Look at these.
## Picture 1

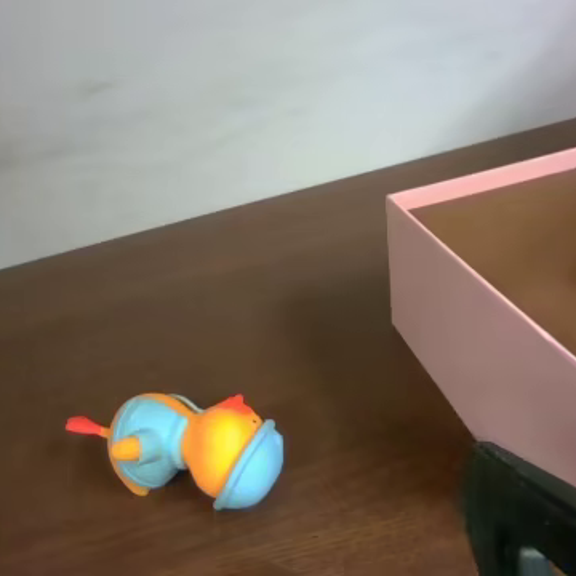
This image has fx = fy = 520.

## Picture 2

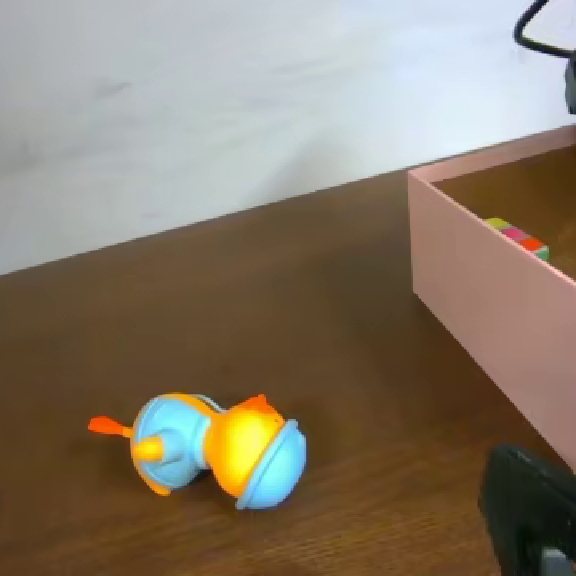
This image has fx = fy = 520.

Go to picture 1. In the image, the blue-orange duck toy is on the left.
